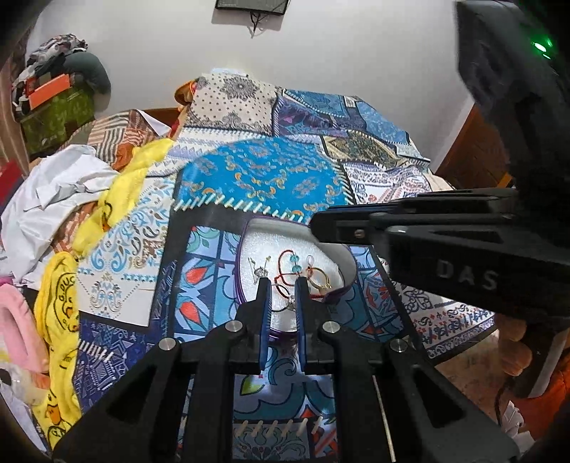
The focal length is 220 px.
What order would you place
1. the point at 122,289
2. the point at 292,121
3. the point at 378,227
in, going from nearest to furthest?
1. the point at 378,227
2. the point at 122,289
3. the point at 292,121

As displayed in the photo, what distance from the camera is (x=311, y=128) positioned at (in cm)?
59.5

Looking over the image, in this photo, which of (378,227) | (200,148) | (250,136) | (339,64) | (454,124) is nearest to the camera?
(378,227)

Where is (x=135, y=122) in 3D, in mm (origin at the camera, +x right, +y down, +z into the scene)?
(-587, -419, 631)

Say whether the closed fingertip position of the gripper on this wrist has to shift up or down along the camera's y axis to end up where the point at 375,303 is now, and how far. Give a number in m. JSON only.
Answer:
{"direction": "down", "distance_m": 0.033}

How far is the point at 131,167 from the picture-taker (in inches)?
13.30

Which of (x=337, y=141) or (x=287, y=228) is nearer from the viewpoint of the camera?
(x=287, y=228)

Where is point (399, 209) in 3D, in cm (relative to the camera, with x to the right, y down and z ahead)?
(6.7, -1.2, 11.6)

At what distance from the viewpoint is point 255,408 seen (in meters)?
0.110

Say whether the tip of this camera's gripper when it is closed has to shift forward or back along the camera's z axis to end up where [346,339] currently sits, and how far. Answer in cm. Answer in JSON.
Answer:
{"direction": "back", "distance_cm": 6.0}

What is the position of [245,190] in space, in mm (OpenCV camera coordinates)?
(-43, -42, 230)

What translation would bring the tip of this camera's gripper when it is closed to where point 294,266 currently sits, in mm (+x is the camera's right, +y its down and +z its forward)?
(7, -6, 43)

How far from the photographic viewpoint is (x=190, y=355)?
2.47 inches

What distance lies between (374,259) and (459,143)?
87.46 inches

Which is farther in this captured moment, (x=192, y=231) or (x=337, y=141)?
(x=337, y=141)

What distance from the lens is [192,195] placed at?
217 mm

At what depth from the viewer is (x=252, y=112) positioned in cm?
47.4

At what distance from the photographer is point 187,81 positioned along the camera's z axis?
1.034 metres

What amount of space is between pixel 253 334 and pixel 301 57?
1.485 meters

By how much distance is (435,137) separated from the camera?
163.2 centimetres

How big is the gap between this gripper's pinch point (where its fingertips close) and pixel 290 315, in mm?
27

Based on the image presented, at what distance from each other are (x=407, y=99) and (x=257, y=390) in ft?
6.369

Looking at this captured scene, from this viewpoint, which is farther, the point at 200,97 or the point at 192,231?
the point at 200,97

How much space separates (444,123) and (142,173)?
91.18 inches

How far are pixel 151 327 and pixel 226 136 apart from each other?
1.407ft

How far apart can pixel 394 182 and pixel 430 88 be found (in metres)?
1.749

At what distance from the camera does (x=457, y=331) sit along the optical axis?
4.92 inches
